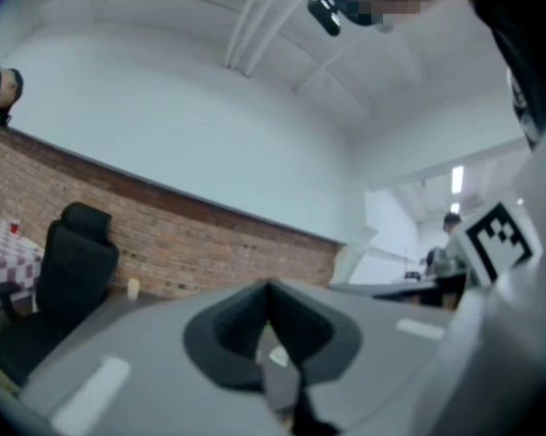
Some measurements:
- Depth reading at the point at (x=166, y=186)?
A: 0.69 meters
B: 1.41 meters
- A
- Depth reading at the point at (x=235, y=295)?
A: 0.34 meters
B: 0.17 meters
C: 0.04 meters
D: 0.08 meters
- D
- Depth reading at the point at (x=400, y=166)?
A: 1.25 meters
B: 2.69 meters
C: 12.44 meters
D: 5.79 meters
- A
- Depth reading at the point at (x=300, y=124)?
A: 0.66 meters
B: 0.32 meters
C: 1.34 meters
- C
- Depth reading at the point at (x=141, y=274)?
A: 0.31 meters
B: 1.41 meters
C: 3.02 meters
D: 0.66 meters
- D
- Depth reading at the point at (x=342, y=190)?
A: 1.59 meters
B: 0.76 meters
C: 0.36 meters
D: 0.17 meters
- A
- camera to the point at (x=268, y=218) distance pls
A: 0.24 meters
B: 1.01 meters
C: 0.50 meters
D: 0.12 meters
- B
